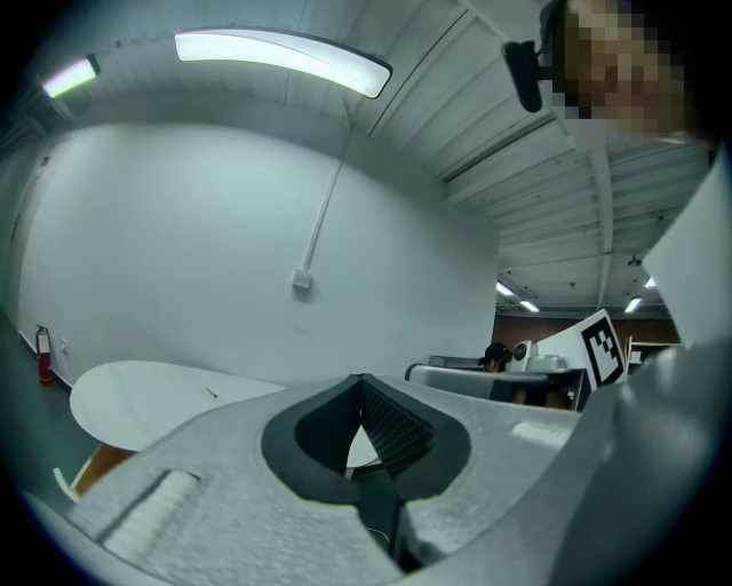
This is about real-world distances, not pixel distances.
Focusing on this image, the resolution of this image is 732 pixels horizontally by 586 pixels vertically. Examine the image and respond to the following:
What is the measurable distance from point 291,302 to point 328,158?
99.0 cm

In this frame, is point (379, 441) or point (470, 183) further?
point (470, 183)

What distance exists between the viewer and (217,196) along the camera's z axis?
2.386 feet

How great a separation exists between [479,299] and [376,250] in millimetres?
1286

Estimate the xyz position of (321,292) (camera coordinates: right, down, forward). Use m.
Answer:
(-0.256, 0.005, 0.970)

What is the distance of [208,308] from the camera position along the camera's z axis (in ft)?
2.348

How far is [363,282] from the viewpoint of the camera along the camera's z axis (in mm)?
1077

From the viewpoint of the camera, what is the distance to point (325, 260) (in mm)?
982

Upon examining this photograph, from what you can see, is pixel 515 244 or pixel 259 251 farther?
pixel 515 244

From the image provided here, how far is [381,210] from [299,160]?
0.646 m

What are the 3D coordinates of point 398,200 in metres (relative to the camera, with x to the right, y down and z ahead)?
(0.241, -0.690, 1.216)

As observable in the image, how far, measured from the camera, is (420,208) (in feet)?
4.282

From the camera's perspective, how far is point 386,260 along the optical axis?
115.2 cm

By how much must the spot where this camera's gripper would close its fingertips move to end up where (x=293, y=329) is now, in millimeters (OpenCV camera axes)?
(-413, 154, 791)

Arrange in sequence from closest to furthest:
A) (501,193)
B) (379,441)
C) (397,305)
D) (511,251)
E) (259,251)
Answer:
(379,441), (259,251), (397,305), (501,193), (511,251)

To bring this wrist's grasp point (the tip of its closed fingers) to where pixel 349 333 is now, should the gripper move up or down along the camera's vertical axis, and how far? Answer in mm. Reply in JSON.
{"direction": "down", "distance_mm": 204}

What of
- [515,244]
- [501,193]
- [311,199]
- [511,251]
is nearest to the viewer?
[311,199]

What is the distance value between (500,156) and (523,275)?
3071 mm

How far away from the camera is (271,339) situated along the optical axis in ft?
2.792

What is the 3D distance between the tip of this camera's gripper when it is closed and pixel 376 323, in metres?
1.017

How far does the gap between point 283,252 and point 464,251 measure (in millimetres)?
1574

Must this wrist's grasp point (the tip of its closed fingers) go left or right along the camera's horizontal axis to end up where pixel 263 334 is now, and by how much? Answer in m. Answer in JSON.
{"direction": "left", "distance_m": 0.561}

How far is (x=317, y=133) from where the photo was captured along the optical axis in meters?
0.967

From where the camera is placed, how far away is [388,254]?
116.0 cm

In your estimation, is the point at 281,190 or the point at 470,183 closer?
the point at 281,190

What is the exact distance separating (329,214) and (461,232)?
1.275 meters

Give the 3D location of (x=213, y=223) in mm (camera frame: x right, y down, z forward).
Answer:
(-836, -370, 724)
